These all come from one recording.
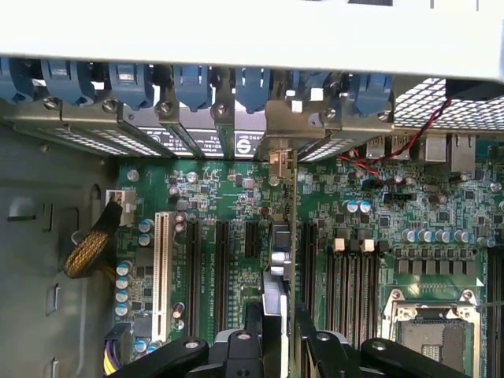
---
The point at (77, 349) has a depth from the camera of 18.1 centimeters.
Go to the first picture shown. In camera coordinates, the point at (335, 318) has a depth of 22.4 centimeters.
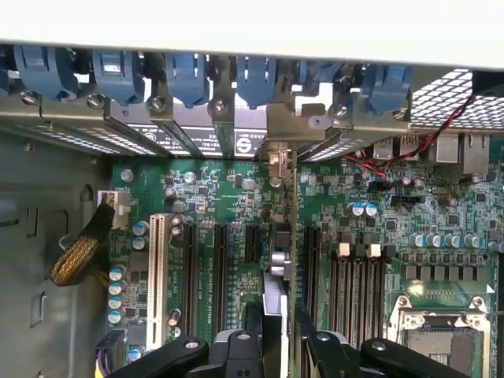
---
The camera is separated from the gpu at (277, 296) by 12.6 centimeters.
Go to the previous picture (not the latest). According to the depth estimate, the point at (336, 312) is 22.4 centimeters from the camera.
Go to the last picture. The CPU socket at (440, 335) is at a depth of 21.7 centimeters.
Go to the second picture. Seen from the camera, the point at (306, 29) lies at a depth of 6.2 centimeters.
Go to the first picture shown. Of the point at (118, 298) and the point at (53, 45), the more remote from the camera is the point at (118, 298).
